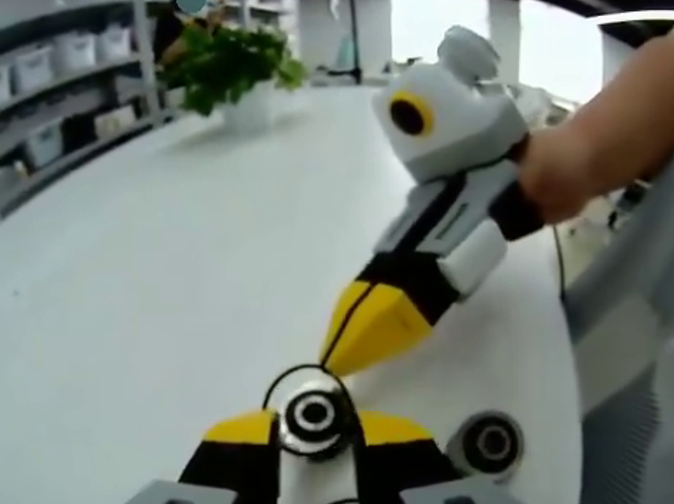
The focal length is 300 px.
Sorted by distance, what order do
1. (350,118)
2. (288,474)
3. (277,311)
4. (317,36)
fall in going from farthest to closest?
(317,36), (350,118), (277,311), (288,474)

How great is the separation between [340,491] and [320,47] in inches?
195.43

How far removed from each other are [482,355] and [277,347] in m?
0.139

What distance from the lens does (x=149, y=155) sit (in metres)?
0.653

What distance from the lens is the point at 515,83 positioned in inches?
142.13

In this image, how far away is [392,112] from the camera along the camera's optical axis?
15.8 cm

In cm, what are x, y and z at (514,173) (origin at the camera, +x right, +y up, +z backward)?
(8.6, 3.8, -12.6)

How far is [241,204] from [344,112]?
0.627 m

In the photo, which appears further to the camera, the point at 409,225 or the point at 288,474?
the point at 409,225

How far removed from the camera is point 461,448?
0.117m

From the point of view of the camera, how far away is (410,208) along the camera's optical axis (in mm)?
182

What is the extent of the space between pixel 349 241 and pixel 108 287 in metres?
0.247

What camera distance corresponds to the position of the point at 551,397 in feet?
0.484

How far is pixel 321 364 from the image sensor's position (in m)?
0.141

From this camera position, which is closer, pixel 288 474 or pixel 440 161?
pixel 288 474

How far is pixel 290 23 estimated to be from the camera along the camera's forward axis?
3.277 metres

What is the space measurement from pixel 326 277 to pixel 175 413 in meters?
0.155

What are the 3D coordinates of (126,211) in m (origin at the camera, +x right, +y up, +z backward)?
(-0.317, 0.068, -0.383)

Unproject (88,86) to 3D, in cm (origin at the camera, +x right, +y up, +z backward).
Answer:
(-192.1, 138.4, -155.4)

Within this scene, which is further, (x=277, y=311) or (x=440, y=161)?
(x=277, y=311)

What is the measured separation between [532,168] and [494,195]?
0.166 ft

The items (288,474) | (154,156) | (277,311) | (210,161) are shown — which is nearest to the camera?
(288,474)

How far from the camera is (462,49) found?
0.125 meters
